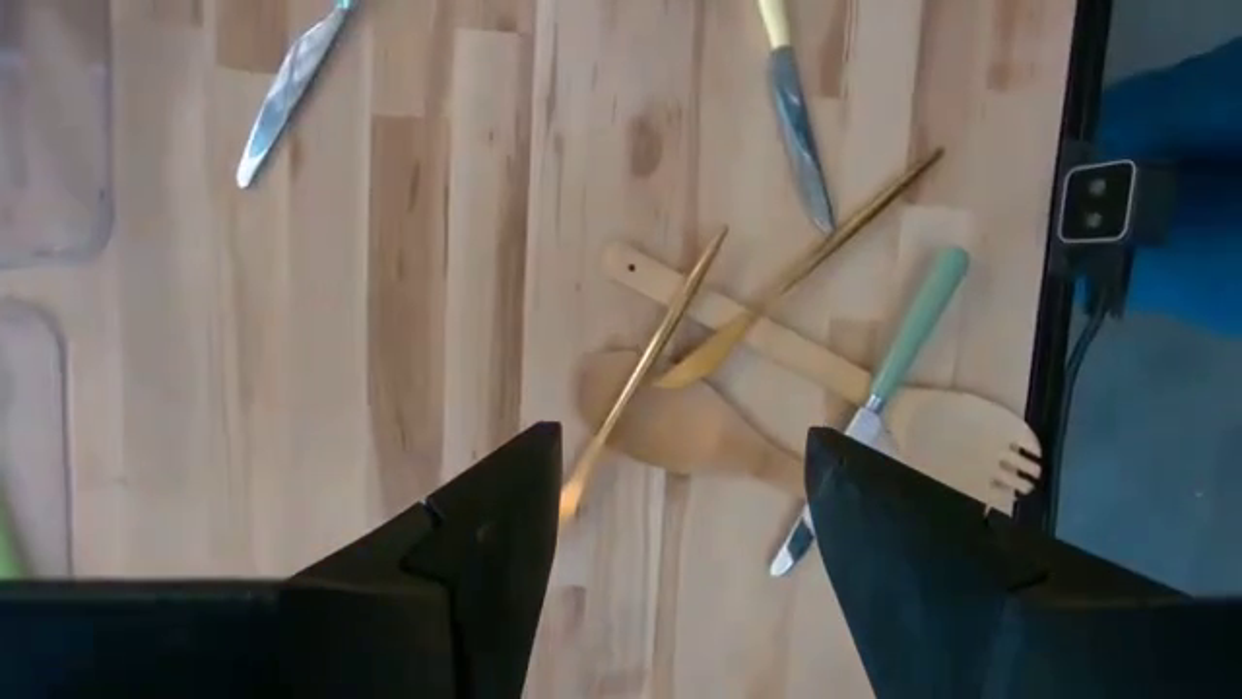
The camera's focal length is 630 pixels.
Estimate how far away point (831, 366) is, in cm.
37.6
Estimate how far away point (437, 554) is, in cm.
6.4
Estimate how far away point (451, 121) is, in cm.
34.7
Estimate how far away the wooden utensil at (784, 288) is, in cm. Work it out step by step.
True size ≈ 21.5 cm
Edge pixels: (671, 388), (942, 150)
Size in the image = √((942 − 671)² + (388 − 150)²) = 361 px
Distance from the camera = focal length × true size ÷ size in the image = 630 × 21.5 ÷ 361 = 37.5 cm
